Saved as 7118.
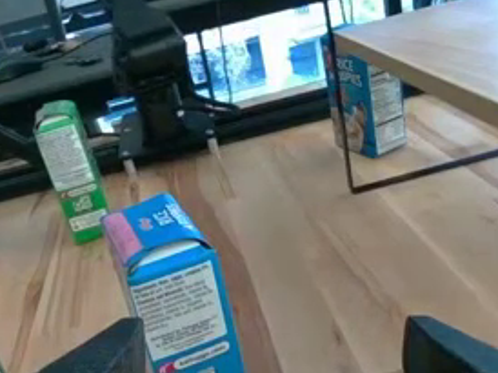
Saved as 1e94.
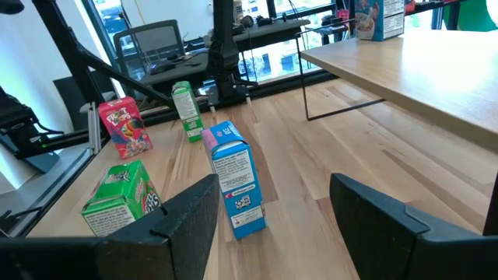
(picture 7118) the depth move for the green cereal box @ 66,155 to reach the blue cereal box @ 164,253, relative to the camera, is closer
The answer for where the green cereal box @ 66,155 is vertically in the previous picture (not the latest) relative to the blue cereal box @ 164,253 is up.
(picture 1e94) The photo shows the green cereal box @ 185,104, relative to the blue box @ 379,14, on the left.
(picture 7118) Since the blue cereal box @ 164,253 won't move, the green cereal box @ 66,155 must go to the right in the image to meet it.
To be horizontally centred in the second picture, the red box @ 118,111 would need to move right.
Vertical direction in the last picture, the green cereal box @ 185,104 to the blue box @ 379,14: up.
